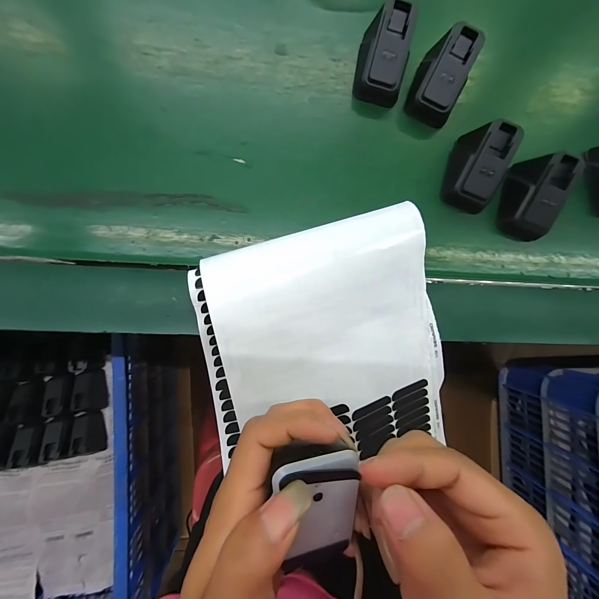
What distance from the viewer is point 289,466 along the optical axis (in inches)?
5.26

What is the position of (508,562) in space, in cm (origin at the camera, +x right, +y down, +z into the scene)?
(8.7, 11.0, 12.0)

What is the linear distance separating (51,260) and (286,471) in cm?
24.4

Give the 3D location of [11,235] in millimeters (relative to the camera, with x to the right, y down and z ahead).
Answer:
(-223, -50, 223)

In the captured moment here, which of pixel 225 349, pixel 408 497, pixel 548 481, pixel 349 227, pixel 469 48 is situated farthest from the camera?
pixel 548 481

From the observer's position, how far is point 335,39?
10.56 inches

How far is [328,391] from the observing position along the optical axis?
0.215m

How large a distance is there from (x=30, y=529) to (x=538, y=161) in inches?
33.47

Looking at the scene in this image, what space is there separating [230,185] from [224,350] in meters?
0.143

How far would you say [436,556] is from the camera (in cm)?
11.3

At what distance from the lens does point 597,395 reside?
426mm

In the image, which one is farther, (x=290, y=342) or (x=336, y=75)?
(x=336, y=75)

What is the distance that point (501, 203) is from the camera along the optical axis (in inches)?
10.66

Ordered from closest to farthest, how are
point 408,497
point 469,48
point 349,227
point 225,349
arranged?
point 408,497 → point 225,349 → point 349,227 → point 469,48

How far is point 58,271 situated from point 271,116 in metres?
0.218

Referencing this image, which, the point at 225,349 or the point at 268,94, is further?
the point at 268,94

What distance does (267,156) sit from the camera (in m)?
0.252

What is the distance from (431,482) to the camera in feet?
0.430

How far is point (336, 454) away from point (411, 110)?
293 mm

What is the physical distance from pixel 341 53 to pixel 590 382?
21.93 inches

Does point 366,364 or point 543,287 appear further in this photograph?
point 543,287

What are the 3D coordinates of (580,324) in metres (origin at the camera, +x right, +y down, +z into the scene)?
(0.259, 0.023, 0.266)

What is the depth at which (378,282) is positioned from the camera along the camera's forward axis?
0.217 meters
